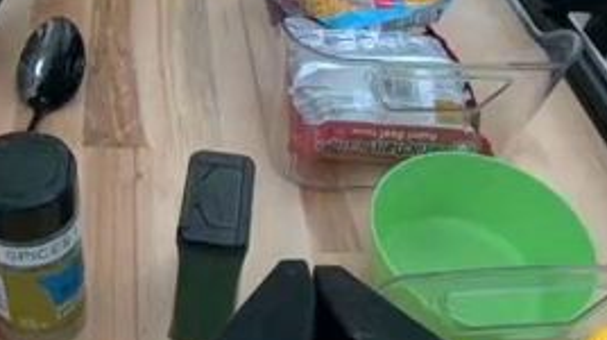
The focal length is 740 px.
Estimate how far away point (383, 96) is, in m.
0.450
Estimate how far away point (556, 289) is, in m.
0.366
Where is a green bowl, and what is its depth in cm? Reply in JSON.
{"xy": [467, 214], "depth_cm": 43.7}
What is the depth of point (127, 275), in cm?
39.4
